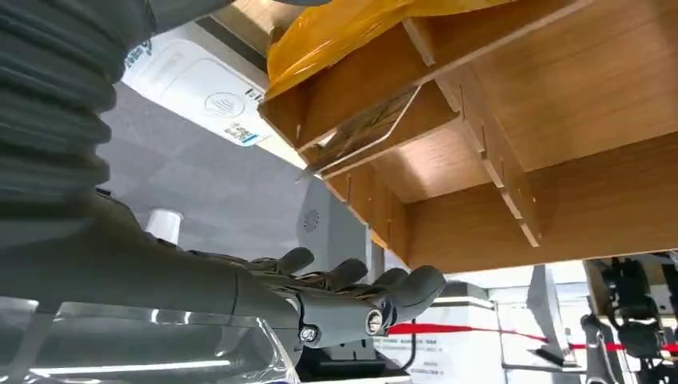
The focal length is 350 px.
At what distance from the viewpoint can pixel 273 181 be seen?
2.198 m

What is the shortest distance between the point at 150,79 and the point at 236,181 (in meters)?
2.071

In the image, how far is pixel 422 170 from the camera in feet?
0.820

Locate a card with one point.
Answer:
(364, 132)

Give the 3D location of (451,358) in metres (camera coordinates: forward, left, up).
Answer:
(4.670, -1.517, -2.232)

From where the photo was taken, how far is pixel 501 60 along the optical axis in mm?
175

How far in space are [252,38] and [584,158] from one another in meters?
0.221

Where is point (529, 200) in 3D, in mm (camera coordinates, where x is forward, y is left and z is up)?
(209, -116, -4)

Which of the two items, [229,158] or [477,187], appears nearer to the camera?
[477,187]

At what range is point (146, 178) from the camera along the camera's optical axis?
225.0 cm

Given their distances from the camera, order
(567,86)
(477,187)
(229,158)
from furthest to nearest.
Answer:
(229,158) → (477,187) → (567,86)

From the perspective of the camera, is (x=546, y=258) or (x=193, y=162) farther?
(x=193, y=162)

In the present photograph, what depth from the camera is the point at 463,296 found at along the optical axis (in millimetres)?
4932

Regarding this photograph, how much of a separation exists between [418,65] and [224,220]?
305.5 centimetres

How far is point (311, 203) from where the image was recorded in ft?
4.399

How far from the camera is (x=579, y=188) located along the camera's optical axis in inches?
7.93

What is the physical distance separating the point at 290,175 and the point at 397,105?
1978mm

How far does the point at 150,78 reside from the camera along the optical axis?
22.8cm
